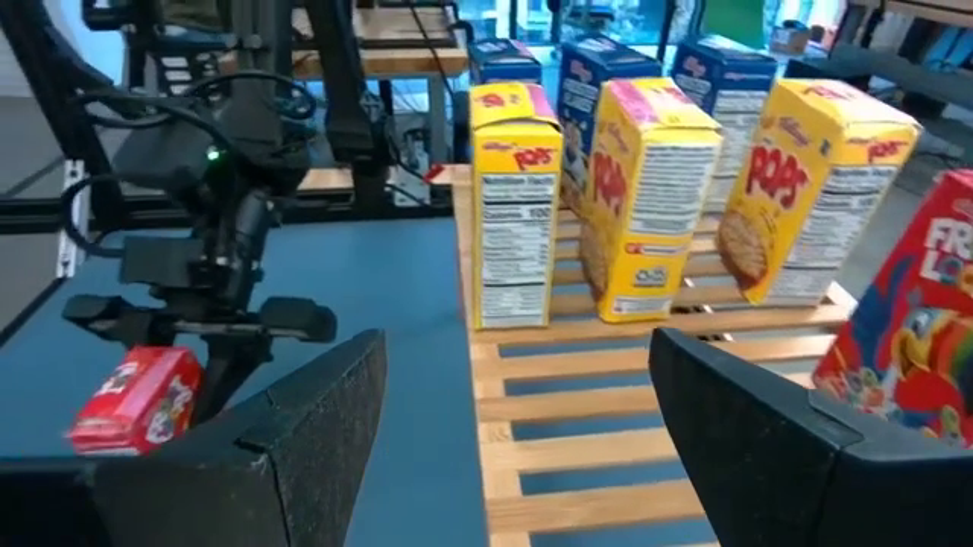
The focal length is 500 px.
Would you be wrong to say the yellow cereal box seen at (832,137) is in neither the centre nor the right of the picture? Yes
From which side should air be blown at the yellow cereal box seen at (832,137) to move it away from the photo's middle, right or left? Left
